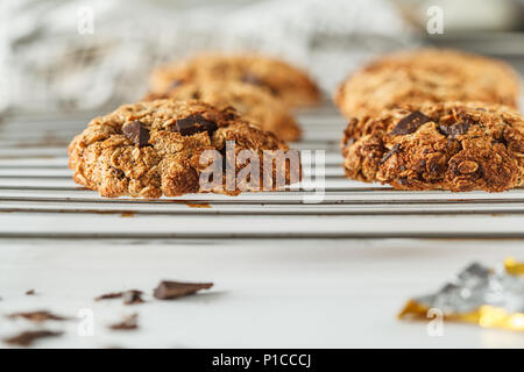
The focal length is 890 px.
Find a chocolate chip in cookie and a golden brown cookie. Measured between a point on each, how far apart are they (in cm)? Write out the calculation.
Chocolate chip in cookie: pixel (193, 126), depth ≈ 29.3 cm
Golden brown cookie: pixel (174, 151), depth ≈ 28.6 cm
Gap in the image plane ≈ 1.1 cm
Depth gap = 29.3 - 28.6 = 0.7 cm
Distance = sqrt(gap in the image plane^2 + depth gap^2) = sqrt(1.1^2 + 0.7^2) = 1.3 cm
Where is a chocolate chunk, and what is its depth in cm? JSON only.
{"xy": [178, 288], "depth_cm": 24.6}
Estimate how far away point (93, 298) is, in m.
0.247
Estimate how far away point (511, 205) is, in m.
0.273
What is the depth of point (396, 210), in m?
0.265
